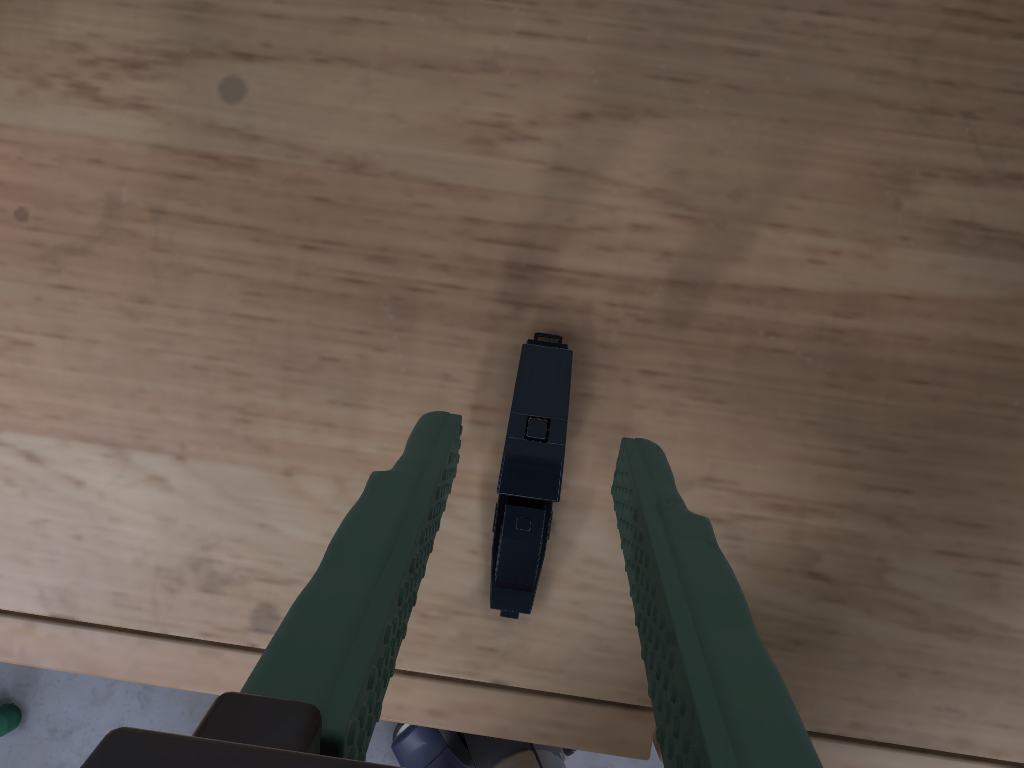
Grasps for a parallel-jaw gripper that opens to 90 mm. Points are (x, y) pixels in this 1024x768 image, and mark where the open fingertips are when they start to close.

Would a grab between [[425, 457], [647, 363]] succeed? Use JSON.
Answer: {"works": true}

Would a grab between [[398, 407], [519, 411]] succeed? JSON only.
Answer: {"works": false, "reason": "finger_hits_object"}

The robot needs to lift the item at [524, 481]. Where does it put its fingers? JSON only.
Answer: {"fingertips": [[477, 407], [598, 429]]}

